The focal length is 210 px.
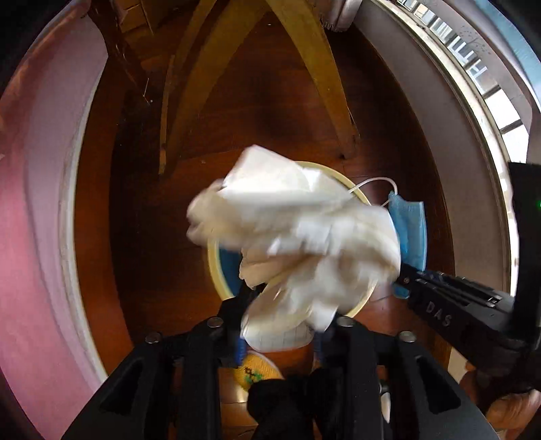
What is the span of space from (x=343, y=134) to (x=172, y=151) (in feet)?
1.177

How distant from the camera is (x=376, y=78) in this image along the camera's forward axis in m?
0.606

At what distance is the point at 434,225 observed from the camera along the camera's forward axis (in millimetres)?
568

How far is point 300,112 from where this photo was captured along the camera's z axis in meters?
0.530

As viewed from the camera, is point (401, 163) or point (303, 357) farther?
point (401, 163)

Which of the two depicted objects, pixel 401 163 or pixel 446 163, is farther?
pixel 401 163

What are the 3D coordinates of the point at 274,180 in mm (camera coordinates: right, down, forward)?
(-2, -21, 84)

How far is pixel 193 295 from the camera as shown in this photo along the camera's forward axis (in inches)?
19.21

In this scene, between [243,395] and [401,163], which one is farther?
[401,163]

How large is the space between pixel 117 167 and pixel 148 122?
174 mm

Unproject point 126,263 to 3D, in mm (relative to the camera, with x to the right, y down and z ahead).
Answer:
(-420, 85, 452)

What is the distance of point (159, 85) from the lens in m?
0.508

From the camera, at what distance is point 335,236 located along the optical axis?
71mm

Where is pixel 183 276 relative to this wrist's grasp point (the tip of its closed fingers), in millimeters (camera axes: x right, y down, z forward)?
(-249, 78, 359)

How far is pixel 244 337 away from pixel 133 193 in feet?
1.881

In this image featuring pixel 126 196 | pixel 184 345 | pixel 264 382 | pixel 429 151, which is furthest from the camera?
pixel 429 151

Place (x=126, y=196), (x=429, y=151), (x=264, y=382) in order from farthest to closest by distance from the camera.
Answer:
(x=429, y=151) > (x=126, y=196) > (x=264, y=382)

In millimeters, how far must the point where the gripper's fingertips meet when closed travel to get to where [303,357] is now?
481

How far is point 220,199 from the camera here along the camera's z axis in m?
0.076

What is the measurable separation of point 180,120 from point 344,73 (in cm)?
65.3

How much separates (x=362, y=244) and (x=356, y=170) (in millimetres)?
539

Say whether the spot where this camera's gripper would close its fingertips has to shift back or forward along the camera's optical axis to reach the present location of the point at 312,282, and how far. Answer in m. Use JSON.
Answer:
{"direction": "back", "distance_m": 0.057}

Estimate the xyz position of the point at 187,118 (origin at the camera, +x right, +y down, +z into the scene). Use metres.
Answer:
(-0.147, -0.182, 0.274)

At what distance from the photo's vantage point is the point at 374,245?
0.220 feet

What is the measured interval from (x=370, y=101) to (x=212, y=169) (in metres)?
0.591

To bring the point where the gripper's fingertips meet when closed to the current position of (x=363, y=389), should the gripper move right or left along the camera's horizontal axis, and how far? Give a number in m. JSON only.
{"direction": "right", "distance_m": 0.024}

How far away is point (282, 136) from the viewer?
0.515m
